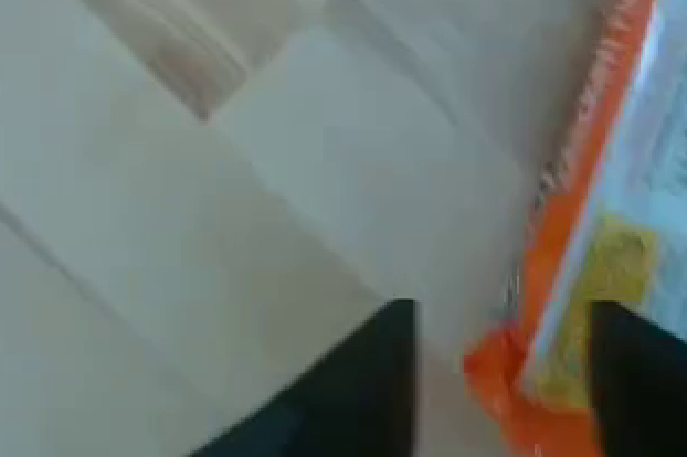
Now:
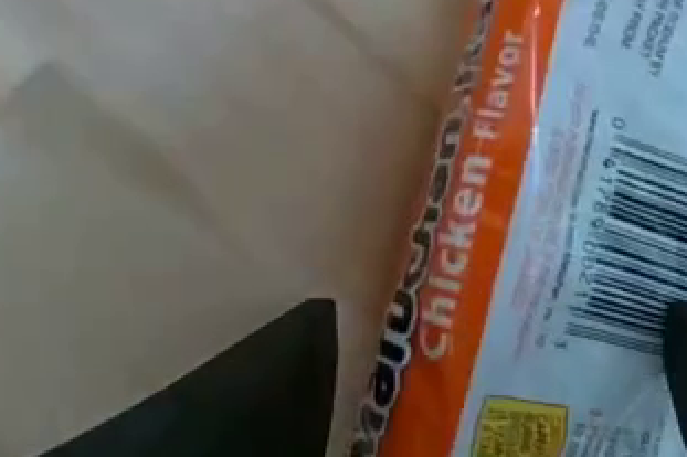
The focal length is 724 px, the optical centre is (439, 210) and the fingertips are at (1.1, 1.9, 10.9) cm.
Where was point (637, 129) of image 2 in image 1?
out of view
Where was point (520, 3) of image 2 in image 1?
out of view
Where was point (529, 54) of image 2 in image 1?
out of view
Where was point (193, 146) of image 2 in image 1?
[432, 45]
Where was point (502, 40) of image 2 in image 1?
out of view
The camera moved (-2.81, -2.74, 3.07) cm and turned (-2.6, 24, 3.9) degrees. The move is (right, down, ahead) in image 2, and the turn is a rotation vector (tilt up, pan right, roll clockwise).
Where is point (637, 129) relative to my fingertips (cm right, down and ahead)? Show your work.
Same point in image 1: out of view, so can't triangulate
Estimated depth ≈ 10.0 cm
Right of the camera = (x - centre x) × depth / focal length = (637 - 439) × 10.0 / 724 = 2.7 cm
Down from the camera = (y - centre y) × depth / focal length = (129 - 210) × 10.0 / 724 = -1.1 cm
Offset = (right, down, depth) - fingertips = (2.7, -1.1, 10.0) - (1.1, 1.9, 10.9) = (1.6, -3.0, -0.9) cm
Would the fingertips close on that exact spot? no
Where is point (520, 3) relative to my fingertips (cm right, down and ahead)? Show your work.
Same point in image 1: out of view, so can't triangulate
Estimated depth ≈ 9.5 cm
Right of the camera = (x - centre x) × depth / focal length = (520 - 439) × 9.5 / 724 = 1.1 cm
Down from the camera = (y - centre y) × depth / focal length = (3 - 210) × 9.5 / 724 = -2.7 cm
Offset = (right, down, depth) - fingertips = (1.1, -2.7, 9.5) - (1.1, 1.9, 10.9) = (0.0, -4.6, -1.4) cm
Would the fingertips close on that exact spot? no
